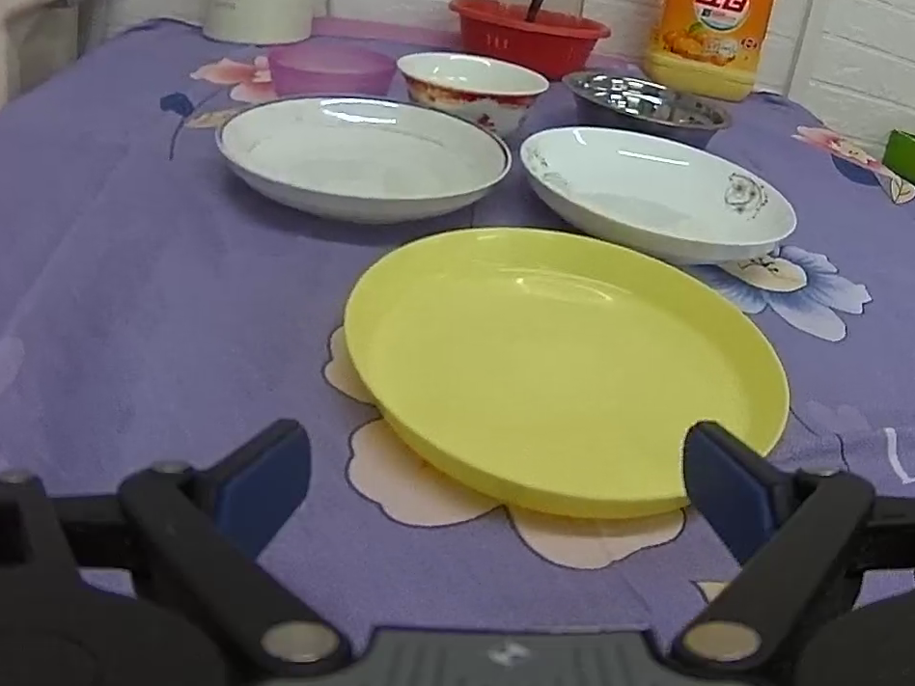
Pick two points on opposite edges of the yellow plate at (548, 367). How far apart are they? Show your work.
True span ≈ 17.6 cm
Edge pixels: (344, 317), (781, 431)
Span in pixels = √((781 - 344)² + (431 - 317)²) = 452 px
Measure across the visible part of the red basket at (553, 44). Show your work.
True span ≈ 14.7 cm
Edge pixels: (461, 26), (591, 53)
Span in pixels = √((591 - 461)² + (53 - 26)²) = 133 px
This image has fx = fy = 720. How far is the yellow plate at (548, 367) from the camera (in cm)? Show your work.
Depth = focal length × true span / span in pixels = 720 × 17.6 / 452 = 28.0 cm
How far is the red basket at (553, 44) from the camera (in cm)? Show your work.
Depth = focal length × true span / span in pixels = 720 × 14.7 / 133 = 79.6 cm
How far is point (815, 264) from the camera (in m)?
0.450
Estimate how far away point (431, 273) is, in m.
0.329
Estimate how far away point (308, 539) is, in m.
0.198
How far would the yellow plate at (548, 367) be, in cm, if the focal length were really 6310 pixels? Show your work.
Depth = focal length × true span / span in pixels = 6310 × 17.6 / 452 = 245.7 cm
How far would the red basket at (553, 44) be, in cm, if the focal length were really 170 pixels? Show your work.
Depth = focal length × true span / span in pixels = 170 × 14.7 / 133 = 18.8 cm
